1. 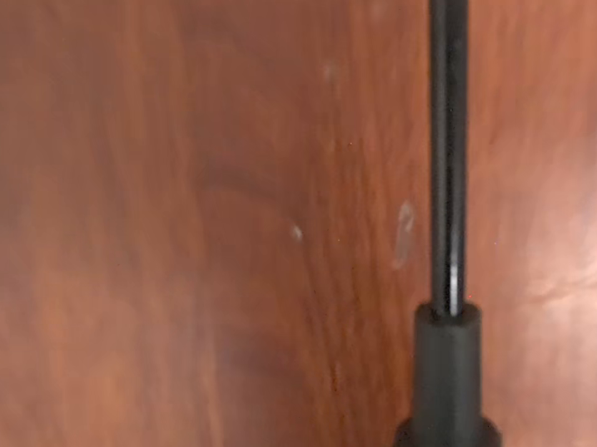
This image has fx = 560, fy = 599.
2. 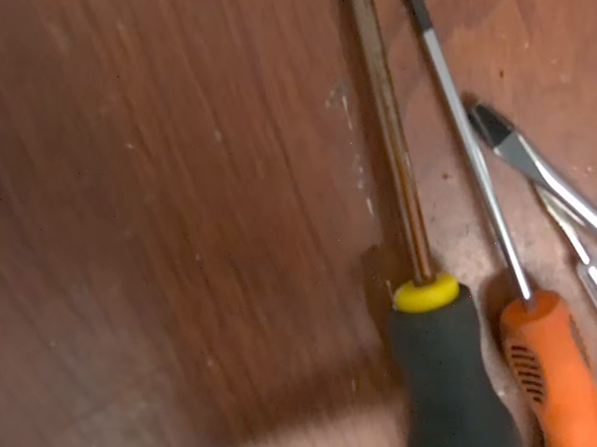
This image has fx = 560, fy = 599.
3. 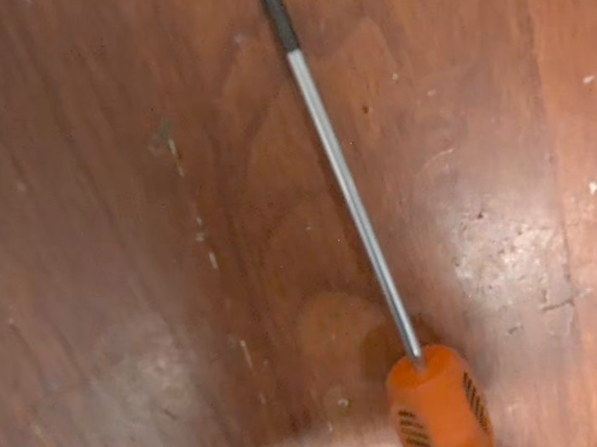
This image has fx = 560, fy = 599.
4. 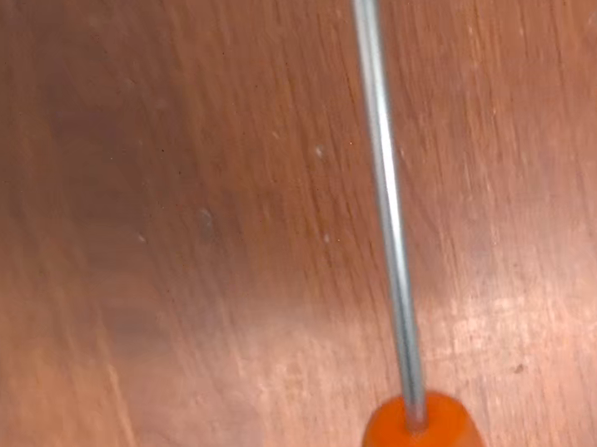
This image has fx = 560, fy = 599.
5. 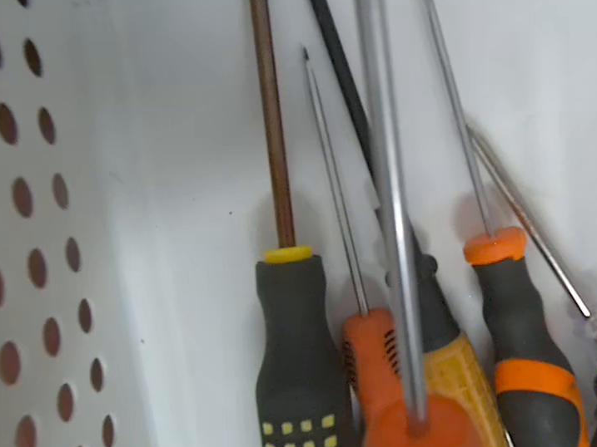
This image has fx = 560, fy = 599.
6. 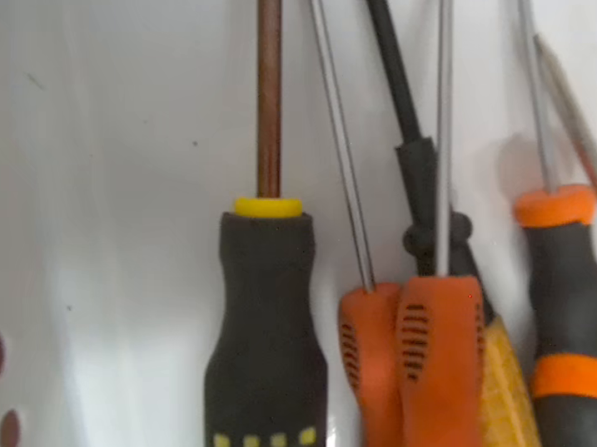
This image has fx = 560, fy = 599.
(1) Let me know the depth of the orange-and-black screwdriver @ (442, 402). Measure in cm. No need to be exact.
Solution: 11
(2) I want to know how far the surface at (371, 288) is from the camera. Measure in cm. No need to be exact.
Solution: 13
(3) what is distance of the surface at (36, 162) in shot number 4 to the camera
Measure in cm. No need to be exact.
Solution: 18
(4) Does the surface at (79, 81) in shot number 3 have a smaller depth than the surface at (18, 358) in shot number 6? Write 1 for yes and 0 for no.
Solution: 1
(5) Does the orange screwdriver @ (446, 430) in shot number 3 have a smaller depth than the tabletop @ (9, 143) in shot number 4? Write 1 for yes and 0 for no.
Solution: 1
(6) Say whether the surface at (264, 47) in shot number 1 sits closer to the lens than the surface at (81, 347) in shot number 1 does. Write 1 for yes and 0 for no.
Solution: 1
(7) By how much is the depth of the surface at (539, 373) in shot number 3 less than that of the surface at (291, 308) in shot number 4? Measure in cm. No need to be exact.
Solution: 6
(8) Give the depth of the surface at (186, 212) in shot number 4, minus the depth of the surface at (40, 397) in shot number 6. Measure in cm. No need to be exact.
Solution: 5
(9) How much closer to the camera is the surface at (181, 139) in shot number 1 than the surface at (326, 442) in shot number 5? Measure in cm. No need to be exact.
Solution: 6
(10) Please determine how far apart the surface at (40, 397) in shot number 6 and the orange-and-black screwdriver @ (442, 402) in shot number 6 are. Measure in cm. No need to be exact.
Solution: 8
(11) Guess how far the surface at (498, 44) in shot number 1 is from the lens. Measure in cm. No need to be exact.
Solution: 9
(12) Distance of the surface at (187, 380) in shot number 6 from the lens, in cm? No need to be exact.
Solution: 15
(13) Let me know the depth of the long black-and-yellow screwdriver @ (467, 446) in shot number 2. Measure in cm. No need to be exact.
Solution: 11
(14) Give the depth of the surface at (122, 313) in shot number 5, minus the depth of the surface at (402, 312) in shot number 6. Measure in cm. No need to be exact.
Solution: 6
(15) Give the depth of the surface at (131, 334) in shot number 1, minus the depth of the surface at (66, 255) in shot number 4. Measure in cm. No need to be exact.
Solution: -7
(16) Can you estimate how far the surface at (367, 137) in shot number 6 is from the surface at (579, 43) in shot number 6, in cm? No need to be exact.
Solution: 6
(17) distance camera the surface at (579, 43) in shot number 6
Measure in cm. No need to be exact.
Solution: 13
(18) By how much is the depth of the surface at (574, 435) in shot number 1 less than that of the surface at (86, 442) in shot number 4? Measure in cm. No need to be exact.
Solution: 9
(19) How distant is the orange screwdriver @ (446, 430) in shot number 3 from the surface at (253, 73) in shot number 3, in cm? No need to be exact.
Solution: 7
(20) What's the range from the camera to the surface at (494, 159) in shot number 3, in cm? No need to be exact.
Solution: 11
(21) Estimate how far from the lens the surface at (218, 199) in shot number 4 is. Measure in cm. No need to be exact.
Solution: 18
